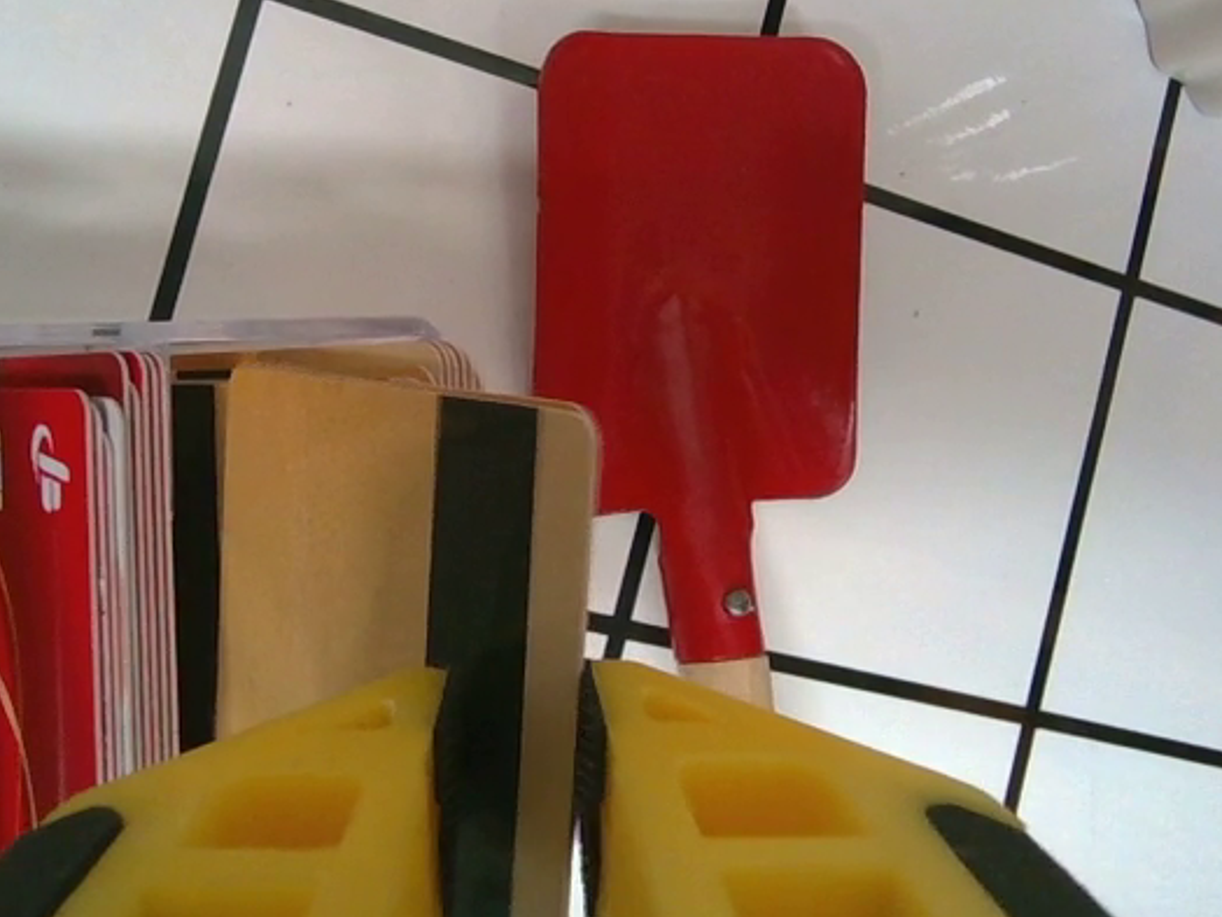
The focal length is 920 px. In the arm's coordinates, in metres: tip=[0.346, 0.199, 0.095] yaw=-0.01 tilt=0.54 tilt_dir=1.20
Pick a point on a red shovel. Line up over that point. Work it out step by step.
Red shovel: at (698, 246)
Going straight down, the gripper lands at: (518, 714)
Offset right in the picture ≈ 0.051 m
Offset up in the picture ≈ 0.061 m
Picture right, in the arm's axes = (cos(yaw), sin(yaw)) = (cos(-0.01), sin(-0.01)) = (1.000, -0.010)
Picture up, in the arm's axes = (-sin(yaw), cos(yaw)) = (0.010, 1.000)
Move = offset right × picture right + offset up × picture up = 0.051 × (1.000, -0.010) + 0.061 × (0.010, 1.000) = (0.052, 0.060) m
Goal = tip + move = (0.346, 0.199) + (0.052, 0.060) = (0.398, 0.259) m
Length of the move = √(0.052² + 0.060²) = 0.079 m
Lined up before moving (within 0.02 m)? 0.079 ≥ 0.02, so no
